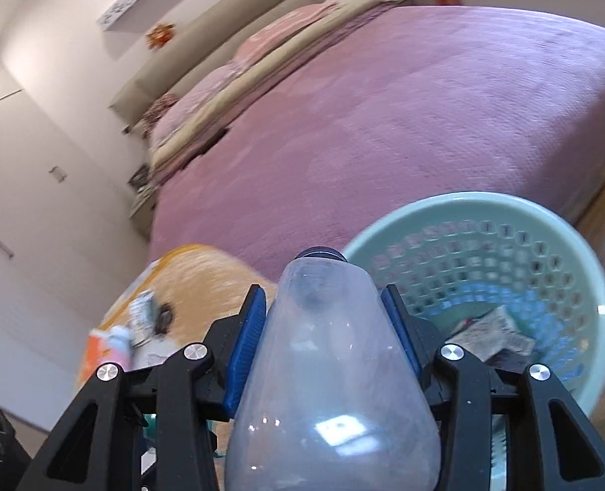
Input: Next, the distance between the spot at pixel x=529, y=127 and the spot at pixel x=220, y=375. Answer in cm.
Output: That's roughly 62.8 cm.
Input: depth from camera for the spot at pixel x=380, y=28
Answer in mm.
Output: Somewhere near 1164 mm.
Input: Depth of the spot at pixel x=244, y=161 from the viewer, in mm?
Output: Roughly 1046 mm.
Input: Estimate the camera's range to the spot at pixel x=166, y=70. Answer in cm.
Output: Estimated at 170.5 cm.
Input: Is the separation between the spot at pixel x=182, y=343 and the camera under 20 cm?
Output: no
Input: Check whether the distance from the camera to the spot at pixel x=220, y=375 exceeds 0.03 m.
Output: yes
